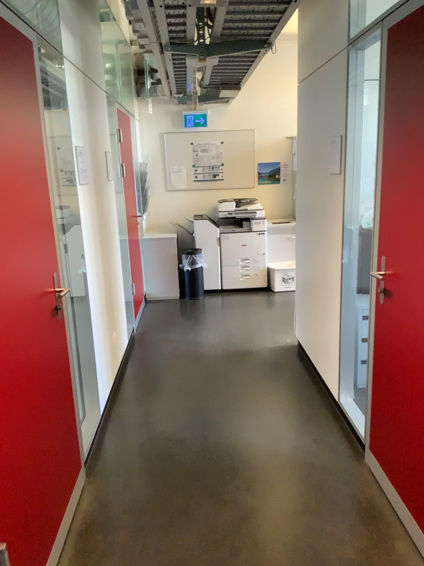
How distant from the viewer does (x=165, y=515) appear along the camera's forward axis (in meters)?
2.17

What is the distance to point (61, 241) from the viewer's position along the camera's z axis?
2.25 m

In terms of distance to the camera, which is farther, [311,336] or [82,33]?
[311,336]

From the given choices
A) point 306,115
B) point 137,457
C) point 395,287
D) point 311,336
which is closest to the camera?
point 395,287

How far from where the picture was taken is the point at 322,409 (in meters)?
3.05

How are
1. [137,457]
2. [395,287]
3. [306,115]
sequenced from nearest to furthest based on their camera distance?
[395,287]
[137,457]
[306,115]

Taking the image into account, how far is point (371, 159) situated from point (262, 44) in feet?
3.85

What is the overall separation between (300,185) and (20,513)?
8.40 feet

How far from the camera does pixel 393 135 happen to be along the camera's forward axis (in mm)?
1937

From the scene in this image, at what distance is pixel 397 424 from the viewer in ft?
6.80

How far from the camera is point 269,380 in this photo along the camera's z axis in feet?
11.5

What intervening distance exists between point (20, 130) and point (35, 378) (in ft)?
2.99

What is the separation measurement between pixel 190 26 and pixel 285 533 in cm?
273

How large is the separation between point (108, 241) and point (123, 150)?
130cm

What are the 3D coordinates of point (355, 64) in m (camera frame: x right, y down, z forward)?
(0.78, -1.15, 2.53)

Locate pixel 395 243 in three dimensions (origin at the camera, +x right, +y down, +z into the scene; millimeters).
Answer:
(797, -145, 2025)

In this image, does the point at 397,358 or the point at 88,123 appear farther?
the point at 88,123

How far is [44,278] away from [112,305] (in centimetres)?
158

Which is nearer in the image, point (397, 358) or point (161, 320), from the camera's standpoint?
point (397, 358)

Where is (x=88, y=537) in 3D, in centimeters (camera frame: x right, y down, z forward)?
(-54, 114, 206)

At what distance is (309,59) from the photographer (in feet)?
10.2

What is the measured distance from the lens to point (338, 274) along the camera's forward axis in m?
2.93

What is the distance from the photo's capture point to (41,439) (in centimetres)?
182
